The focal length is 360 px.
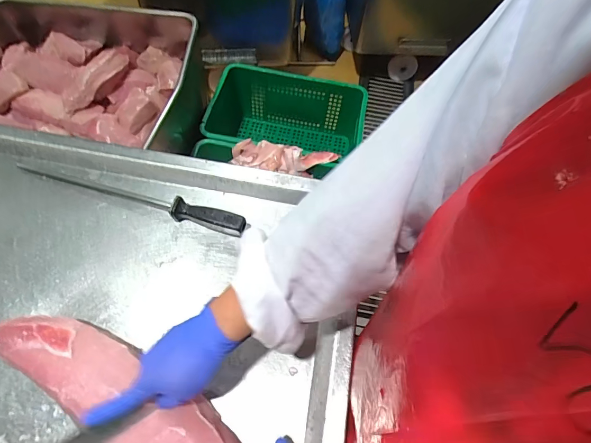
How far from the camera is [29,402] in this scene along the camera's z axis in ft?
1.608

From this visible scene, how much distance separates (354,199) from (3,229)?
605 mm

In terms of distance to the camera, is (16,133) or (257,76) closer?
(16,133)

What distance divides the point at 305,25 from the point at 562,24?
2365 millimetres

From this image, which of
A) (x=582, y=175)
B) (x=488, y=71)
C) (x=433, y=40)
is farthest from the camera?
(x=433, y=40)

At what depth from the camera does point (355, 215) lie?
12.17 inches

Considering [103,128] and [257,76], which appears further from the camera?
[257,76]

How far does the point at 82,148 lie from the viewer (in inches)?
25.34

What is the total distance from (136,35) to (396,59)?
1.557m

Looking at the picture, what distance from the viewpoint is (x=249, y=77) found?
1.345 meters

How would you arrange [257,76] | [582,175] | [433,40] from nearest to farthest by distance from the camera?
[582,175] → [257,76] → [433,40]

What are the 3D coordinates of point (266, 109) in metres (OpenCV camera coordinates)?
(-0.117, -0.454, 1.476)

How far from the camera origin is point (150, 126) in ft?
3.621

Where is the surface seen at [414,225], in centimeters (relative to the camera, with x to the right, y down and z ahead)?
(10.7, 0.4, 32.8)

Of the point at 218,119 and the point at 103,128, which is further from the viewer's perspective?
the point at 218,119

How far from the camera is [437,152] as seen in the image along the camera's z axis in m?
0.257

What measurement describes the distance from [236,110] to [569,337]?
1.442 meters

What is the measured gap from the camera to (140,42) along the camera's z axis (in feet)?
3.995

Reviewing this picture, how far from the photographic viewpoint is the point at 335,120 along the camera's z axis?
4.900ft

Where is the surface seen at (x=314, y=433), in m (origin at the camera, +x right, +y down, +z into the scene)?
(0.025, 0.275, 0.472)

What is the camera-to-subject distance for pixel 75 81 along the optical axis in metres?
1.032

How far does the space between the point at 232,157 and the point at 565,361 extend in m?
1.071

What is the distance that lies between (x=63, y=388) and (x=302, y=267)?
344 mm
